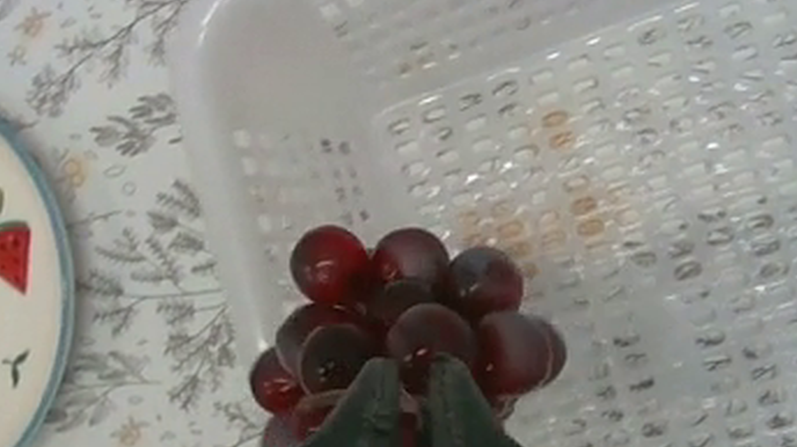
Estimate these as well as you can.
right of the claw: the red slice located at (1, 248)? Write 1 for yes and 0 for no.

0

Going 5 inches along the direction the fingers point: short of the red slice located at (1, 248) still? Write 1 for yes and 0 for no.

1

